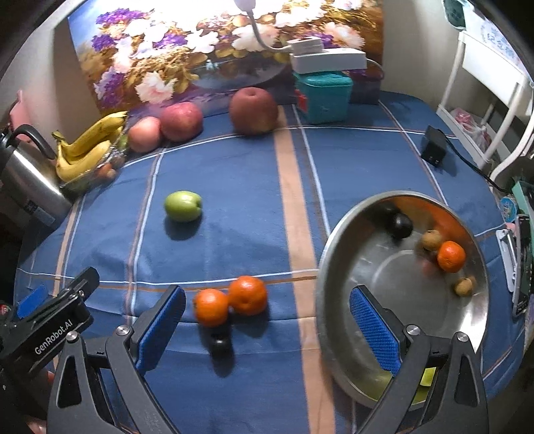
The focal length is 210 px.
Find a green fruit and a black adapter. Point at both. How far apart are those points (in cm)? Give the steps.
Green fruit: at (182, 205), depth ≈ 21.3 cm
Black adapter: at (431, 136), depth ≈ 21.9 cm
Gap in the image plane ≈ 37.2 cm
Depth gap = 21.9 - 21.3 = 0.6 cm
Total distance = sqrt(gap in the image plane^2 + depth gap^2) = sqrt(37.2^2 + 0.6^2) = 37.2 cm
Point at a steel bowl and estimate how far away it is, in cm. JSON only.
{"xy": [409, 283], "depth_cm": 17.6}
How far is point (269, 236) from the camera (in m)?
0.214
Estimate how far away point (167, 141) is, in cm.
32.0
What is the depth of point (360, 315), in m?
0.095
